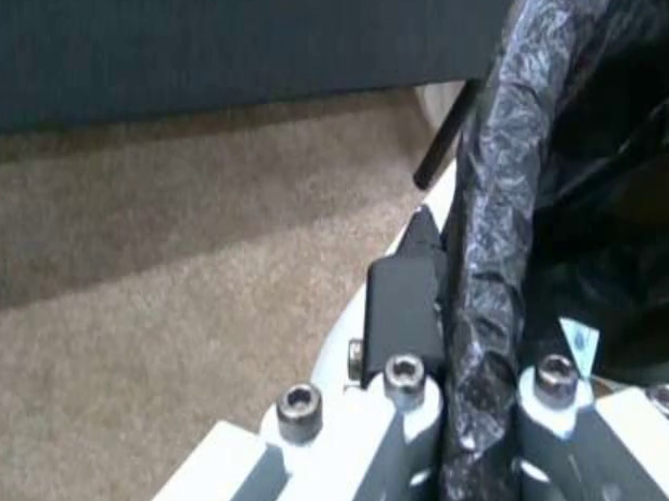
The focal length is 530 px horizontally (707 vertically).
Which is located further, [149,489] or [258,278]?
[258,278]

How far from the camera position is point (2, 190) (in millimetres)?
532

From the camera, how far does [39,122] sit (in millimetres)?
348

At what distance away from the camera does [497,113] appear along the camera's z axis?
0.106 metres

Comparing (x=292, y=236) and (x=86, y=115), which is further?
(x=292, y=236)

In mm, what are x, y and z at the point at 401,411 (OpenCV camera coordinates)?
(12, 22, 94)

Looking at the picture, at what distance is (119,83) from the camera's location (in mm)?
357

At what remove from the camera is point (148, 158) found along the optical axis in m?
0.615

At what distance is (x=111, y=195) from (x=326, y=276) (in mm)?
241

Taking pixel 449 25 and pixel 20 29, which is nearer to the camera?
pixel 20 29

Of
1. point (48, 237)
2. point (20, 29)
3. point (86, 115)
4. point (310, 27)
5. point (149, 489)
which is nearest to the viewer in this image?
point (20, 29)

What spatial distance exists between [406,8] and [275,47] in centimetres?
12.3

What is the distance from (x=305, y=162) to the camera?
2.324 ft

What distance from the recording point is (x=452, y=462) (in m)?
0.090

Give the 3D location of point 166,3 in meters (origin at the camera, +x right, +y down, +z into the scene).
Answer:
(-0.102, -0.114, 0.336)

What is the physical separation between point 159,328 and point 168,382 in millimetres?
44

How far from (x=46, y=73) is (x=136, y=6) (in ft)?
0.195

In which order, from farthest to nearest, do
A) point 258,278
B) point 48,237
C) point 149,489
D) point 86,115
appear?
point 258,278 → point 48,237 → point 149,489 → point 86,115

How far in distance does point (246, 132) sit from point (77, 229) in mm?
225

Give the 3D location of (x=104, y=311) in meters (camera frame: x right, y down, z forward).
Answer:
(-0.213, 0.043, 0.518)

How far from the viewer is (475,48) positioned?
55.4cm

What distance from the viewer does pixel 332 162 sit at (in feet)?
2.390

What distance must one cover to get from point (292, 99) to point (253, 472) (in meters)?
0.400
